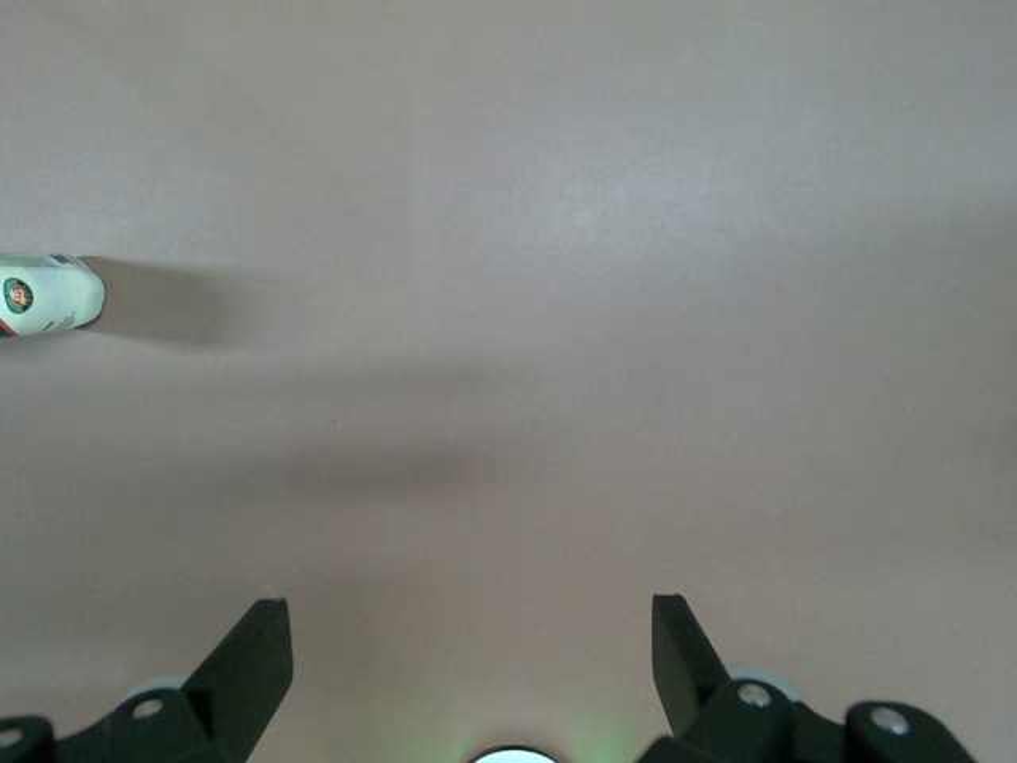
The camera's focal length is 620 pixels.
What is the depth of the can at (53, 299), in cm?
57.9
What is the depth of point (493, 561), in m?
0.660
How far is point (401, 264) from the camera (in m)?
0.604
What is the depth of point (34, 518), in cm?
66.2
